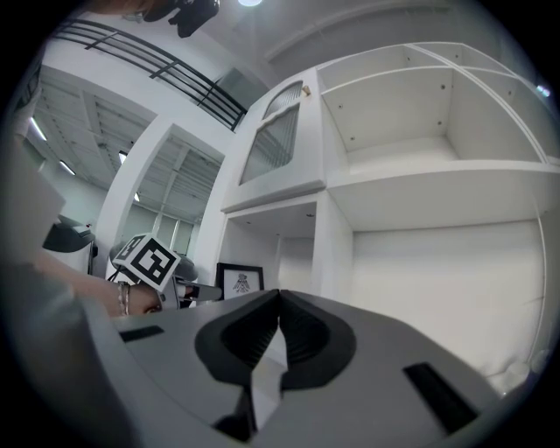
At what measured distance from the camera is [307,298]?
91 millimetres

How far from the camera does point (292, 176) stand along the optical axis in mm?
207

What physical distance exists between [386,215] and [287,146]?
9.62 inches

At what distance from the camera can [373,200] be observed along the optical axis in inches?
7.12

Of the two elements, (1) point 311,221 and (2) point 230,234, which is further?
(2) point 230,234

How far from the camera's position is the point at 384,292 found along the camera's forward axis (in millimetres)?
256

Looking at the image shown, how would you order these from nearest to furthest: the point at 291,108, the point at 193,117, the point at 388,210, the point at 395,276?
the point at 388,210 → the point at 395,276 → the point at 291,108 → the point at 193,117

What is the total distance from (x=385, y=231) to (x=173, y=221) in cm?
640.3

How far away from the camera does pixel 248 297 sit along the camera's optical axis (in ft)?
0.305

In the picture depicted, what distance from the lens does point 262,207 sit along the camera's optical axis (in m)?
0.258

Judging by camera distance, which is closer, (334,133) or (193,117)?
(334,133)

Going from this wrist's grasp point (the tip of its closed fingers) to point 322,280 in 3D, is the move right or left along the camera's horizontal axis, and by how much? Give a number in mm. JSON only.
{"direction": "right", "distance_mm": 56}

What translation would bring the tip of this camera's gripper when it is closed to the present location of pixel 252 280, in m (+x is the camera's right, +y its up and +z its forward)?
(-0.076, -0.108, 0.241)

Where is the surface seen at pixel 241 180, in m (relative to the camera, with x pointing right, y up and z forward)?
(-0.109, 0.114, 0.333)

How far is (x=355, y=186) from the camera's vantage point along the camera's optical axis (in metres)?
0.160

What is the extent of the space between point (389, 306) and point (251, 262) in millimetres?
397

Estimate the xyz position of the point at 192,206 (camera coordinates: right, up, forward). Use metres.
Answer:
(-2.767, 0.538, 3.612)

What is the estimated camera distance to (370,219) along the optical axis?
24.9cm

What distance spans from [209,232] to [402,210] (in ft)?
3.898

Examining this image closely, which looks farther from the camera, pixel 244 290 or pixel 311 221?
pixel 244 290

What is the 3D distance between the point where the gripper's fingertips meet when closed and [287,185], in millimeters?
154

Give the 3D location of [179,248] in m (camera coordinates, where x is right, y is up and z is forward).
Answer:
(-4.590, -1.111, 4.987)

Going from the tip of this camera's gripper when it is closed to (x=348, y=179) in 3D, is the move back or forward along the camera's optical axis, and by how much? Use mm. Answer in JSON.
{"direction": "forward", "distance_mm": 53}

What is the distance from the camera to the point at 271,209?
0.798ft

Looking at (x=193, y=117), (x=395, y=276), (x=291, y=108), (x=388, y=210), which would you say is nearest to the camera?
(x=388, y=210)

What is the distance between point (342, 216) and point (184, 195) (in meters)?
3.932

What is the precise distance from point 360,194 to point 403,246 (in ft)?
0.768
